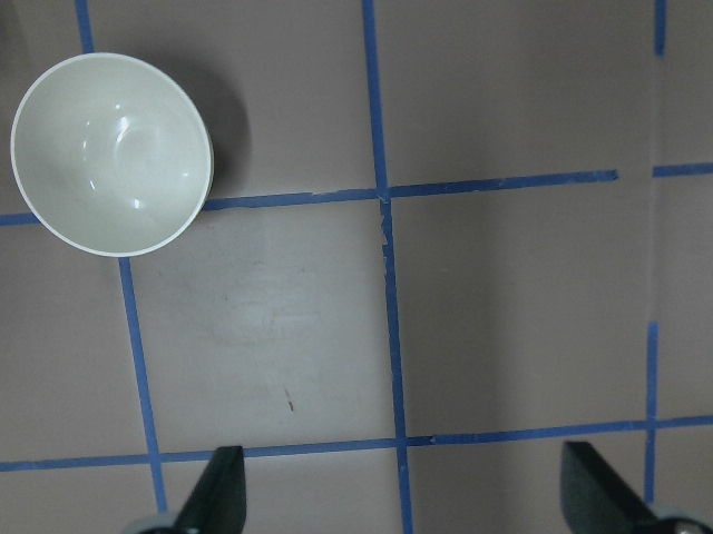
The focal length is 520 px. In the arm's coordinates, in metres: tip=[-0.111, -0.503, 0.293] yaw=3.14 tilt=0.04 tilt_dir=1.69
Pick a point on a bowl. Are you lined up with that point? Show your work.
Bowl: pixel (113, 152)
Spot straight below the gripper: (373, 279)
Gap right in the image: about -0.224 m
Gap up in the image: about 0.117 m
Image right, in the arm's axes = (cos(yaw), sin(yaw)) = (cos(3.14), sin(3.14)) = (-1.000, 0.002)
Image up, in the arm's axes = (-sin(yaw), cos(yaw)) = (-0.002, -1.000)
Move = gap right * image right + gap up * image up = -0.224 * (-1.000, 0.002) + 0.117 * (-0.002, -1.000) = (0.224, -0.117) m
Target = tip + move = (-0.111, -0.503) + (0.224, -0.117) = (0.113, -0.620) m
Distance to move = sqrt(0.224^2 + (-0.117)^2) = 0.253 m
Lined up (within 0.02 m)? 0.253 >= 0.02, so no
